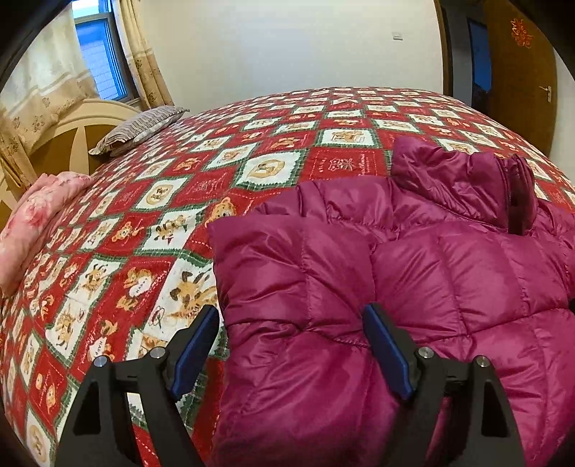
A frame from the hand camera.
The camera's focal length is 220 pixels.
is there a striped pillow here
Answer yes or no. Yes.
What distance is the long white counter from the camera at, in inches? I don't see a long white counter.
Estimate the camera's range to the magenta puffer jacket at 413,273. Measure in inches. Around 4.4 inches.
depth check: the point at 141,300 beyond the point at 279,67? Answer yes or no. No.
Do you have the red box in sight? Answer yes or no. No.
